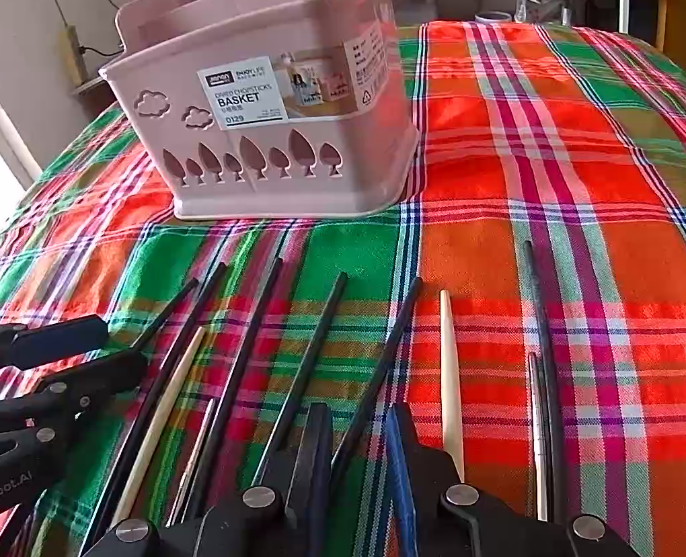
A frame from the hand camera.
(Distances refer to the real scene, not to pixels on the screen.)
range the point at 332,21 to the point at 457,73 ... 0.212 meters
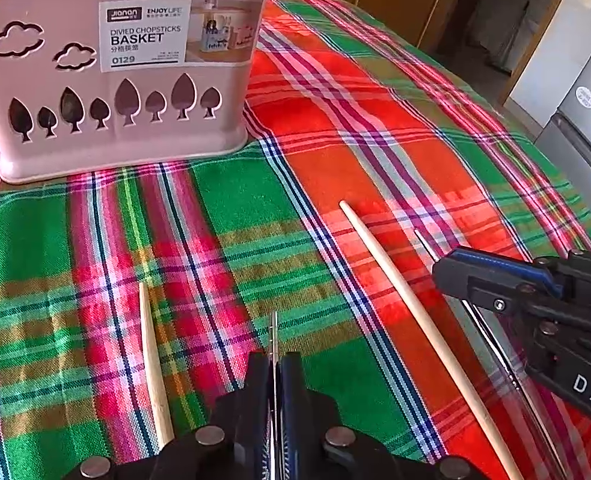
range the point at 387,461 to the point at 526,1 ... 4.299 meters
